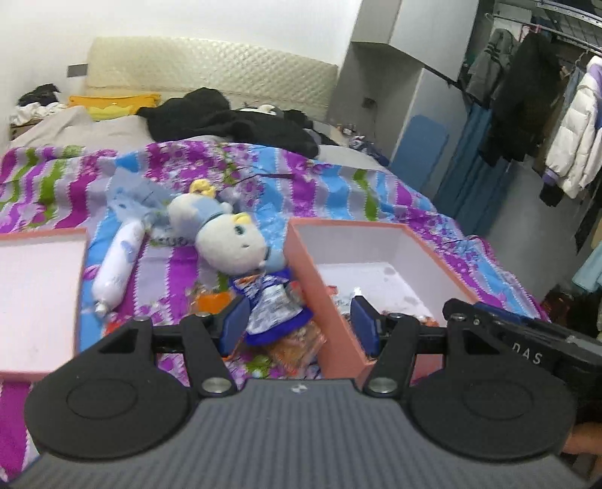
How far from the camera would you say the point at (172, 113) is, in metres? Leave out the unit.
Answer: 0.897
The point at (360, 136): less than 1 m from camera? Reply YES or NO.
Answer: NO
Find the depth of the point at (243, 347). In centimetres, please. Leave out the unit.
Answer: 41.2
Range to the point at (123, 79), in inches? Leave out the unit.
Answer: 54.2
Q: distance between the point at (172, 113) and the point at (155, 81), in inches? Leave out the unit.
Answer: 37.5
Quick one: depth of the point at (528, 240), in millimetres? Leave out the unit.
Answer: 1774
